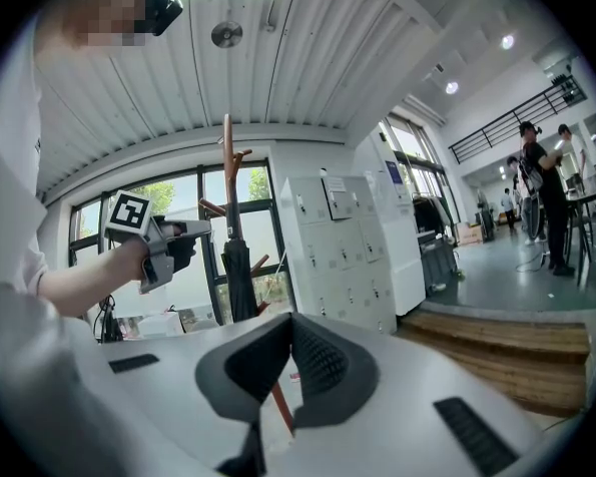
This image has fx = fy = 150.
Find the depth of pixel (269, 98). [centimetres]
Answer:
132.6cm
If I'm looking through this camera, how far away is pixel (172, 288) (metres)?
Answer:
1.465m
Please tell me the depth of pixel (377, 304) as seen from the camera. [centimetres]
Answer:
135.9cm
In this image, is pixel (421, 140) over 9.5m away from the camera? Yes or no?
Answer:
no
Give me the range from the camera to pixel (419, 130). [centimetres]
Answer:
398.9cm
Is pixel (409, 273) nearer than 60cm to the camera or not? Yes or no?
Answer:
no
